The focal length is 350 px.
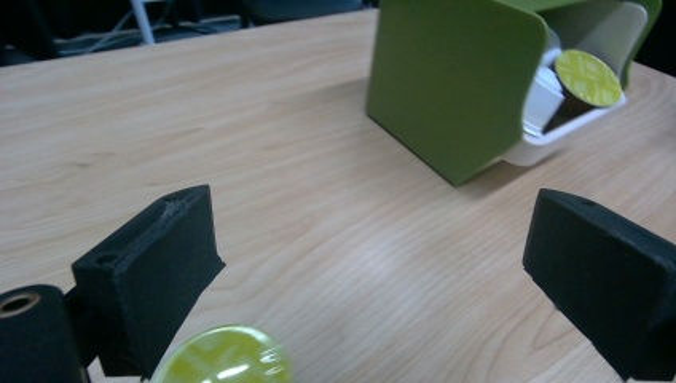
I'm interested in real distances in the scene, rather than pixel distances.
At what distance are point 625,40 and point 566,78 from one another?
57 millimetres

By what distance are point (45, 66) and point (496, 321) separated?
479 millimetres

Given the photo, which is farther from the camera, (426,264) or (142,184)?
(142,184)

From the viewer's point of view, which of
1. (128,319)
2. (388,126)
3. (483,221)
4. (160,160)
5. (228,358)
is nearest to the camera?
(128,319)

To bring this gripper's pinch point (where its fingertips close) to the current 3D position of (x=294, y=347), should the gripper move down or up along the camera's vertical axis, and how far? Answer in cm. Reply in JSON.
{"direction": "down", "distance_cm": 7.2}

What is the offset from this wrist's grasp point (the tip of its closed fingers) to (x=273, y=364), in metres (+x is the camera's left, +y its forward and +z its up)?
(0.035, 0.024, -0.061)

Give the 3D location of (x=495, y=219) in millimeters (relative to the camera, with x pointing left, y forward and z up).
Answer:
(-114, 250, -20)

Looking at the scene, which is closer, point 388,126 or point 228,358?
point 228,358

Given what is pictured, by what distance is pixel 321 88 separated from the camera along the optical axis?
36.6 cm

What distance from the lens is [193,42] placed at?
0.43 m

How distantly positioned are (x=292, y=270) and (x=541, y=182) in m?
0.21

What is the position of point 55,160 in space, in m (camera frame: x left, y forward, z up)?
(0.216, 0.262, 0.024)

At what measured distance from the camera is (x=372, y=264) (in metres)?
0.22

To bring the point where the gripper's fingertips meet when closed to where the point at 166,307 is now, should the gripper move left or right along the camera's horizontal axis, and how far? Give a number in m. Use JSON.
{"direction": "left", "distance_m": 0.045}

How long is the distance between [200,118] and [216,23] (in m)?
1.87

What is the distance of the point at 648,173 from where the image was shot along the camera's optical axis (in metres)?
0.30

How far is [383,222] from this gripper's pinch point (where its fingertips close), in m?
0.13

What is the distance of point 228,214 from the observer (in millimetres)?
236

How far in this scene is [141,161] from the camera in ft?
0.88

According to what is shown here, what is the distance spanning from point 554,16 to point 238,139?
285mm

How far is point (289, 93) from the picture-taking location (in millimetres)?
355

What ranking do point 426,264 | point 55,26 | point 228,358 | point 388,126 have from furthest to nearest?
point 55,26
point 388,126
point 426,264
point 228,358

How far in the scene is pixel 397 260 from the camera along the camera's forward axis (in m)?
0.22

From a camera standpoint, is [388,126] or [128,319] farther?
[388,126]

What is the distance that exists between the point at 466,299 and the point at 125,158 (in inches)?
10.46

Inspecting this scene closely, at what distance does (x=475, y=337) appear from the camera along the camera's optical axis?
7.39 inches

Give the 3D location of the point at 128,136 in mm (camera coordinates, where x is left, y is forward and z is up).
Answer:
(176, 289, 47)
